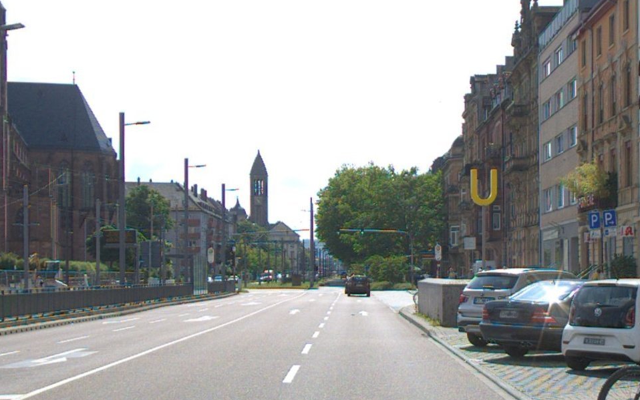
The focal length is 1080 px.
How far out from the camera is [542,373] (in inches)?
647

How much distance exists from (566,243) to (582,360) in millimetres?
51426

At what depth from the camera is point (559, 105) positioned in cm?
7206

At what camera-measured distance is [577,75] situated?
63.7m

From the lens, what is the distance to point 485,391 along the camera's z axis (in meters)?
14.1

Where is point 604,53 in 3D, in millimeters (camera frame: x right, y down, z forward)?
(15363, -7585, 57781)

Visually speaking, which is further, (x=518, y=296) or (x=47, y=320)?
(x=47, y=320)

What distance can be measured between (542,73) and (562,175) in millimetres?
10323

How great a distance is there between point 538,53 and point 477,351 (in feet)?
197

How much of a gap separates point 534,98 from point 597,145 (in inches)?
802

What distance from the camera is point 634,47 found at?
2025 inches

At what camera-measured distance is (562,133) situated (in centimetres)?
6910

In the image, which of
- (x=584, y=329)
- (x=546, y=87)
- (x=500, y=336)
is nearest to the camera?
(x=584, y=329)

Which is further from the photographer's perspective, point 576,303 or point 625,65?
point 625,65

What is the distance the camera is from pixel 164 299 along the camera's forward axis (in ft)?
202

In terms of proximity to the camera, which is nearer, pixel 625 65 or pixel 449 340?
pixel 449 340

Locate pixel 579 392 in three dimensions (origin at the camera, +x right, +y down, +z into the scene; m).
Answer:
(3.33, 2.35, 13.54)

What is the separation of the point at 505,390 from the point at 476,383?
1.05 meters

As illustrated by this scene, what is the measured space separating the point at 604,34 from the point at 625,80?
5.28 meters

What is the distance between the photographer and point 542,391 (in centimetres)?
1378

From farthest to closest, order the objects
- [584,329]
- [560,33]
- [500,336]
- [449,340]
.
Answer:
[560,33], [449,340], [500,336], [584,329]

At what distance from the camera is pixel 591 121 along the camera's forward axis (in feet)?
199

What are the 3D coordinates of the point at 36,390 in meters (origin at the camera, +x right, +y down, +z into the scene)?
(-3.54, 2.28, 13.75)
